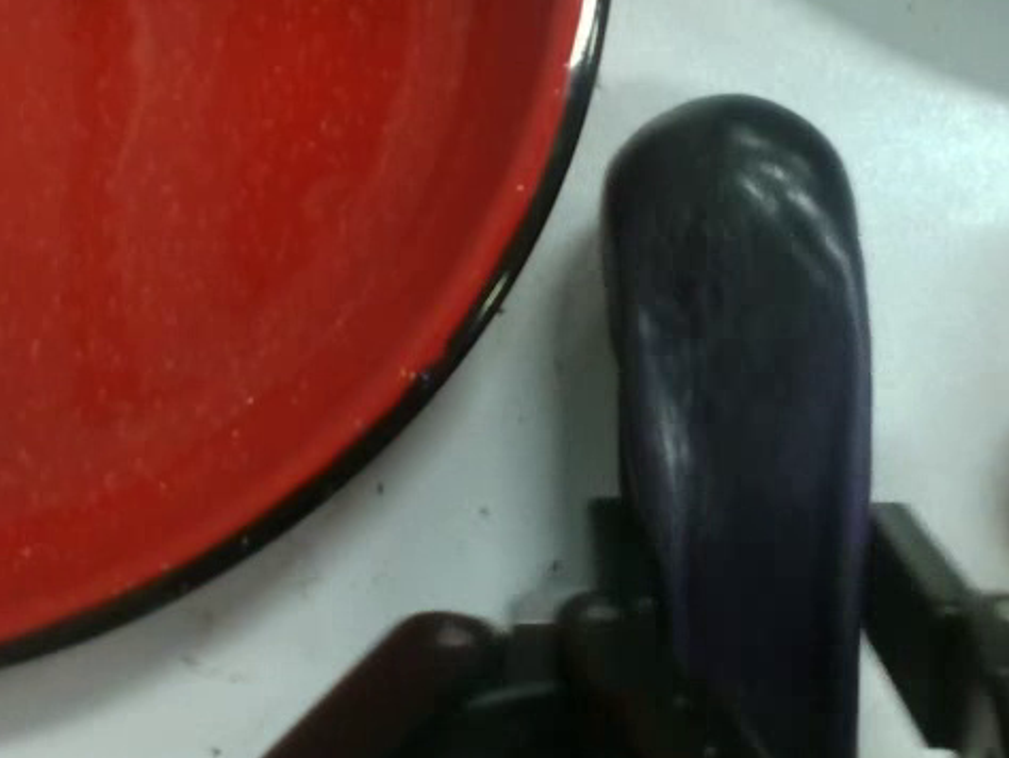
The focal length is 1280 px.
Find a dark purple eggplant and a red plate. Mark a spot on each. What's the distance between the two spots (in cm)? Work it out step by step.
Dark purple eggplant: pixel (733, 258), depth ~ 16.2 cm
Red plate: pixel (222, 103), depth ~ 22.4 cm
Difference in the image plane ~ 8.5 cm
Depth difference = 22.4 - 16.2 = 6.2 cm
Distance = sqrt(difference in the image plane**2 + depth difference**2) = sqrt(8.5**2 + 6.2**2) = 10.5 cm
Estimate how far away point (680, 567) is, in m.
0.161
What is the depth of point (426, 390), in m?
0.206
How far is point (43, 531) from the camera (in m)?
0.210
